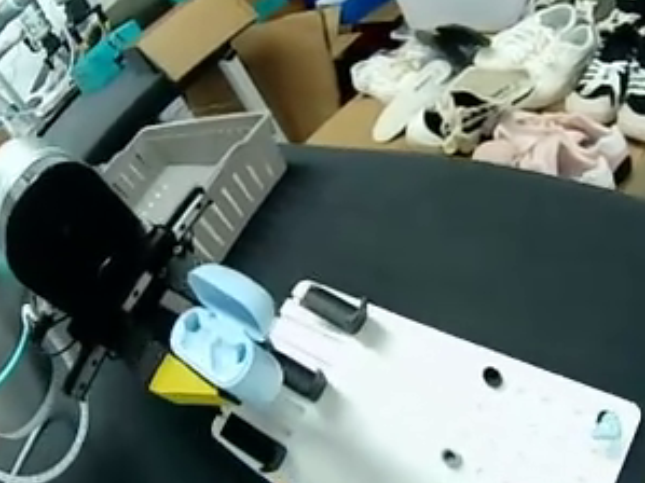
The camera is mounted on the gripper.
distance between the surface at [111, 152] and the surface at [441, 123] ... 3 ft
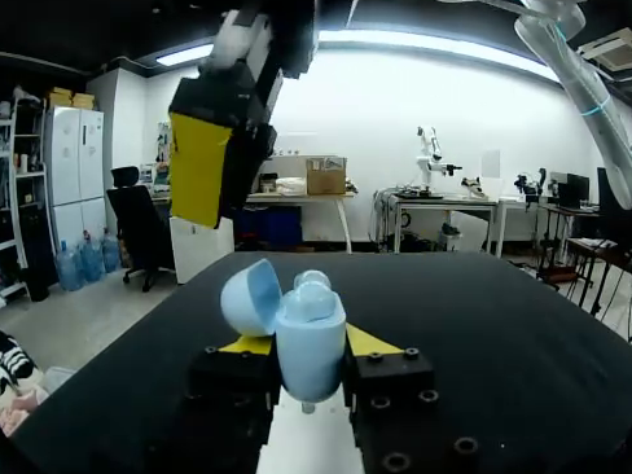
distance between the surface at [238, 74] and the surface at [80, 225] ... 11 ft
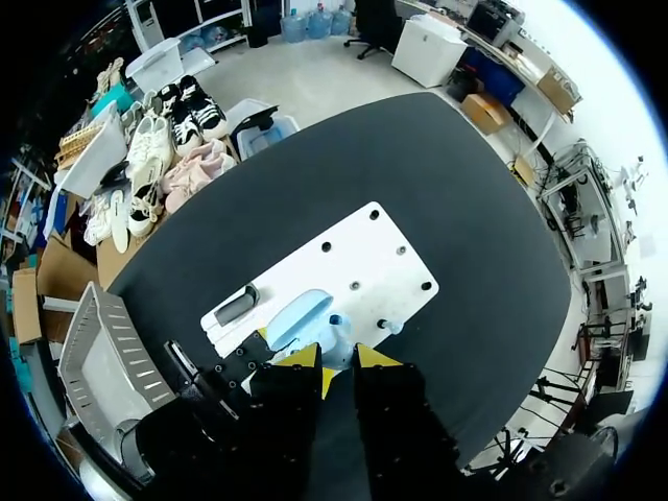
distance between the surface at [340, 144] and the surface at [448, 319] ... 1 ft
